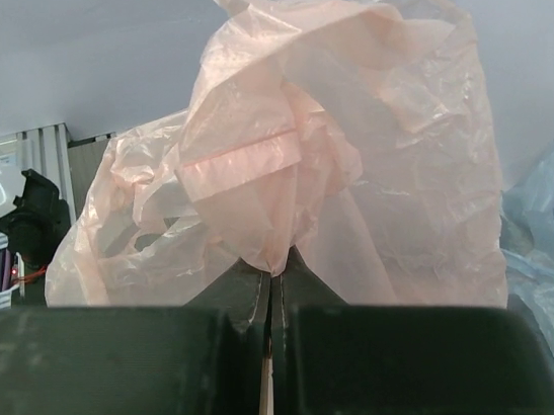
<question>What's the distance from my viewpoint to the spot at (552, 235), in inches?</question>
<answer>Roughly 17.4 in.</answer>
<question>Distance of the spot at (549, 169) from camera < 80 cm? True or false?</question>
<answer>true</answer>
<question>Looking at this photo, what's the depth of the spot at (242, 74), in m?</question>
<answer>Its depth is about 0.091 m.</answer>
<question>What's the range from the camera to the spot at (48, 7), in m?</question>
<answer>Its depth is about 0.637 m.</answer>
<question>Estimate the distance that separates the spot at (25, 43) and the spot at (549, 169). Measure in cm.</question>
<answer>I'd say 81.1 cm.</answer>
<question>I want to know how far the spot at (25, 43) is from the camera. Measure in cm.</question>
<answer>Around 66.4 cm.</answer>
